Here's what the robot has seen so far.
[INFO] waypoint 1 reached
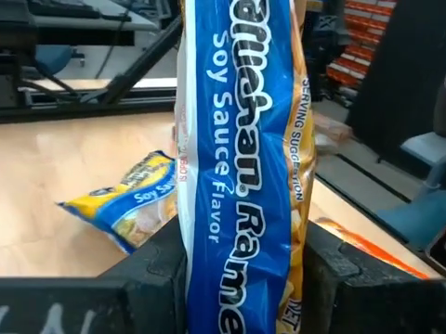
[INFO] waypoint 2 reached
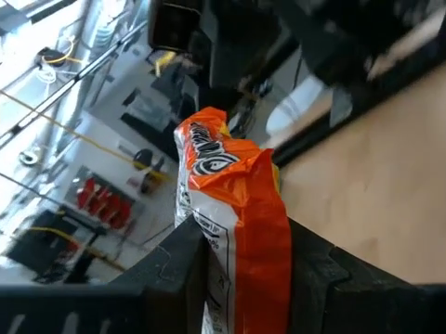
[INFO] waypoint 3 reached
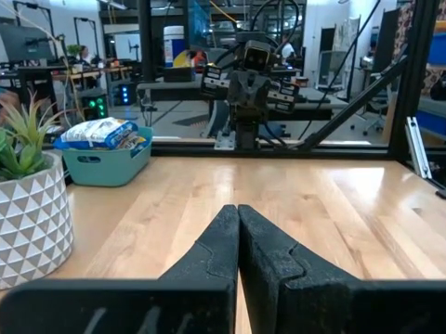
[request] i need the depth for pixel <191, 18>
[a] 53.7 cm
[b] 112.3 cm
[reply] b
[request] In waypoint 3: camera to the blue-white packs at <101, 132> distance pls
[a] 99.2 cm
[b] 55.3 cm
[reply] b
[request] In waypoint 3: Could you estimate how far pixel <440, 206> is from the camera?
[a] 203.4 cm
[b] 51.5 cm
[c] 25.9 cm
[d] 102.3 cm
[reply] b
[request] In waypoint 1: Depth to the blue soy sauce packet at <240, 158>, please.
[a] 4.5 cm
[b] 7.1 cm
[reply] b
